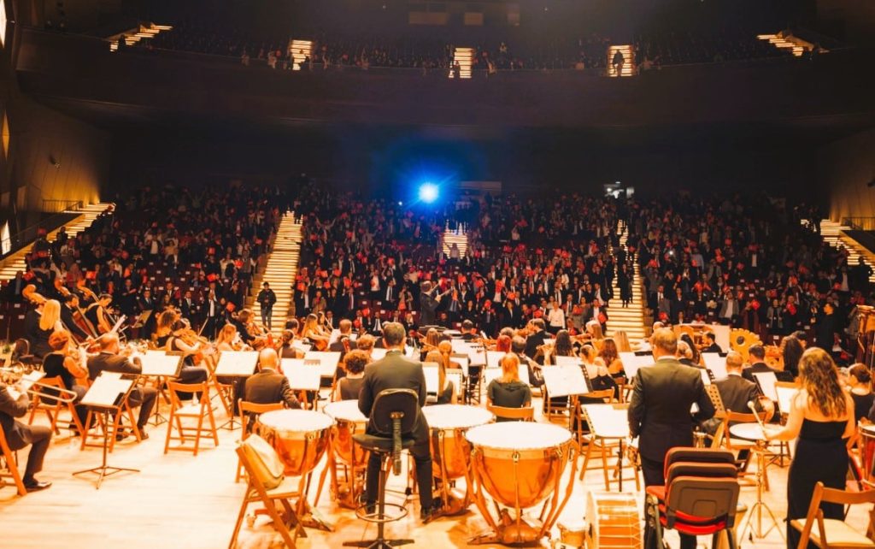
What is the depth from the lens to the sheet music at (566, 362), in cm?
790.2
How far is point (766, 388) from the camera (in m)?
6.512
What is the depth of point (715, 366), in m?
7.680
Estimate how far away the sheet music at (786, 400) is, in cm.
564.5
